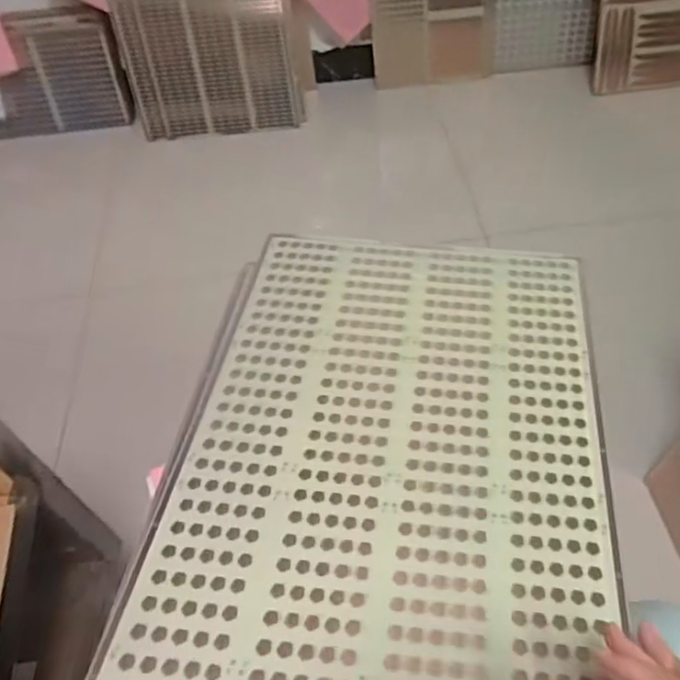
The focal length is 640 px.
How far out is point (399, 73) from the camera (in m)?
1.614

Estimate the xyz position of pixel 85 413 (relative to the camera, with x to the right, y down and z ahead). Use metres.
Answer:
(-0.412, 0.120, 1.106)

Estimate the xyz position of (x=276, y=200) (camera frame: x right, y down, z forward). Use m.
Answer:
(-0.166, -0.374, 1.740)

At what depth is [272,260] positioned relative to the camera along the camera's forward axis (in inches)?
26.01

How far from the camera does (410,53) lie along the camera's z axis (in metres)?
1.585

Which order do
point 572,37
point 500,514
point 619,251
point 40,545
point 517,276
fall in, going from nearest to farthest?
point 500,514, point 517,276, point 40,545, point 619,251, point 572,37

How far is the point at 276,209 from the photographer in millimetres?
1747

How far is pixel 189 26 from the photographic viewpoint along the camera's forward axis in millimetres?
1457

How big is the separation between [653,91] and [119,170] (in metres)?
1.343

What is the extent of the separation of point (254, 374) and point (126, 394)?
2.161 feet

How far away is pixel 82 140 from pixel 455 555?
150.2 cm

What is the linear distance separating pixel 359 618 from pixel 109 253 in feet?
3.709

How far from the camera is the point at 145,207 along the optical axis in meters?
1.608

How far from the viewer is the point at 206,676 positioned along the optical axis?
404 mm

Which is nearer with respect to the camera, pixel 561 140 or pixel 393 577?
pixel 393 577

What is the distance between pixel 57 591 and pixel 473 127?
56.12 inches

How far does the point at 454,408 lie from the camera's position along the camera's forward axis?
1.745 ft

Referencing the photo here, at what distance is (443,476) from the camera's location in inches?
19.10

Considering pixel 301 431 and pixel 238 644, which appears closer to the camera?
pixel 238 644

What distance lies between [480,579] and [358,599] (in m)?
0.082

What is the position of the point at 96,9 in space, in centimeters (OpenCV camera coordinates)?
(-52.4, -72.2, 144.7)

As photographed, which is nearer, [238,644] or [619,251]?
[238,644]

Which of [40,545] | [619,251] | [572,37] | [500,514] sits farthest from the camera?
[572,37]
